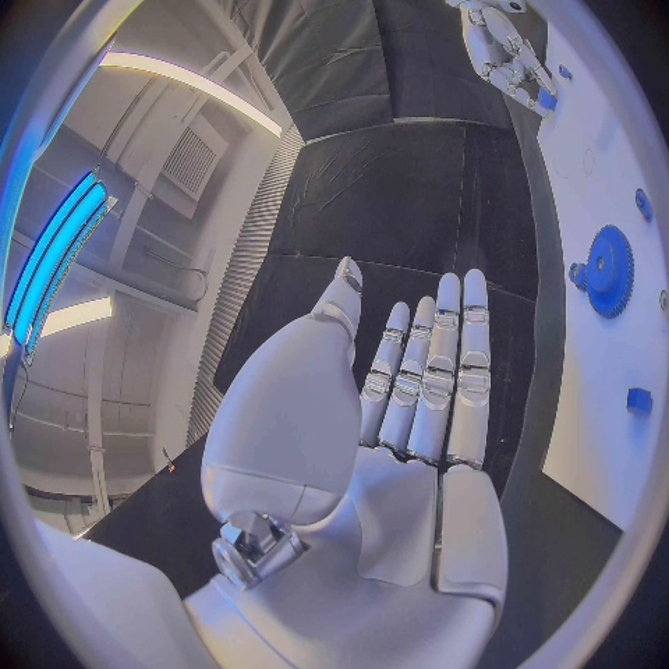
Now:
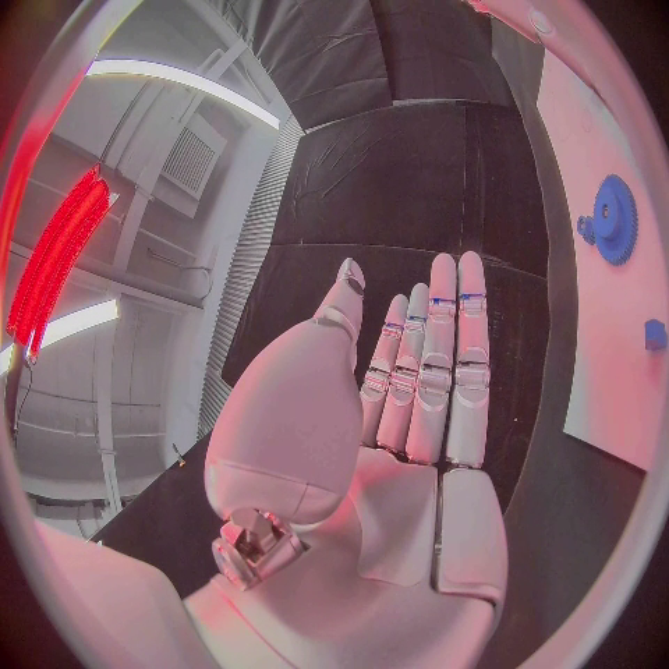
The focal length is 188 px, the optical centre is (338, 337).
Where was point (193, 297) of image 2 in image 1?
[187, 299]
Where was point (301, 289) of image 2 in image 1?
[296, 300]
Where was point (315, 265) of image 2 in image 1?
[311, 278]
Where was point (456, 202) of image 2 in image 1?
[452, 223]
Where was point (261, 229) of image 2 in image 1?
[258, 236]
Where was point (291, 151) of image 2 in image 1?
[292, 160]
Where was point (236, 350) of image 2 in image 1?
[228, 357]
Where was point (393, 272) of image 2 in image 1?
[387, 290]
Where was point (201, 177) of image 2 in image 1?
[201, 179]
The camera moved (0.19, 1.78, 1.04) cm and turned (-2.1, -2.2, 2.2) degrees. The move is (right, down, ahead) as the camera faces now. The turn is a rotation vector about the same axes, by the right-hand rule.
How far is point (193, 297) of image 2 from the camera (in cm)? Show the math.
Same point in image 1: (187, 299)
Lens distortion: too large to triangulate
Depth by eye ≈ 142.0 cm
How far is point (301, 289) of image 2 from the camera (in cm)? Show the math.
Same point in image 1: (296, 300)
Lens distortion: too large to triangulate
Depth by eye ≈ 86.4 cm
